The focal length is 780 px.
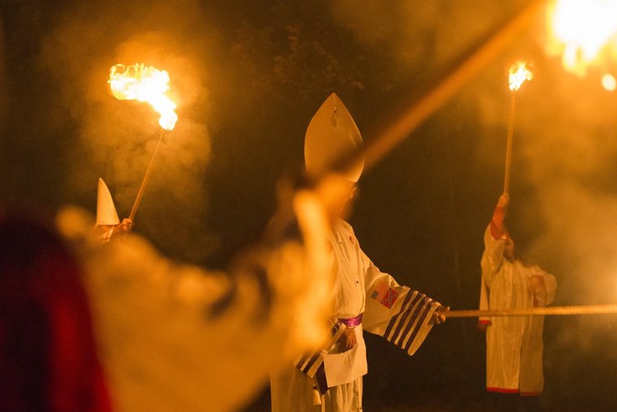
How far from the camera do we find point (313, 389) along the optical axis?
186 inches

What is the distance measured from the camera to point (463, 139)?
33.6ft

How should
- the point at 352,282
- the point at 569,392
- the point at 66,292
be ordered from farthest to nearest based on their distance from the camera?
the point at 569,392, the point at 352,282, the point at 66,292

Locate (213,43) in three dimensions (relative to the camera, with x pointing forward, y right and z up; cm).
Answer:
(1043, -127, 217)

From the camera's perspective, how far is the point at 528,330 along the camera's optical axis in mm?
8242

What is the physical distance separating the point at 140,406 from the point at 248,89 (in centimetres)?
919

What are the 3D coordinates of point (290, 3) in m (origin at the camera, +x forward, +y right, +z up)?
(10.17, -0.24, 2.65)

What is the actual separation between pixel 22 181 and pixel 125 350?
10.4 metres

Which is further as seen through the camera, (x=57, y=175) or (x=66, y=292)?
(x=57, y=175)

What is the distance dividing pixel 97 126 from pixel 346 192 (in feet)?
22.5

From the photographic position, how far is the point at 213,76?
10.5m

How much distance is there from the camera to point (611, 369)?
9.53 metres

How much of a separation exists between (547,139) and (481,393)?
339cm

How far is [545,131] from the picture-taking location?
986cm

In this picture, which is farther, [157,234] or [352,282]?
[157,234]

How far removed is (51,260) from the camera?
47.9 inches

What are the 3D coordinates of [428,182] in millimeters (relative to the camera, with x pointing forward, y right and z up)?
(10459, 1619, 314)

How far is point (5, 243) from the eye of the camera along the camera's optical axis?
1191mm

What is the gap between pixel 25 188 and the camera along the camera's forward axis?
11.1 metres

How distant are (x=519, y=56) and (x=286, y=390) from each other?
490 cm

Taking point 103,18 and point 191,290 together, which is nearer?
point 191,290

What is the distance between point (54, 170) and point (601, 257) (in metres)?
7.41

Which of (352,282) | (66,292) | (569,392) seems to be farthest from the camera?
(569,392)
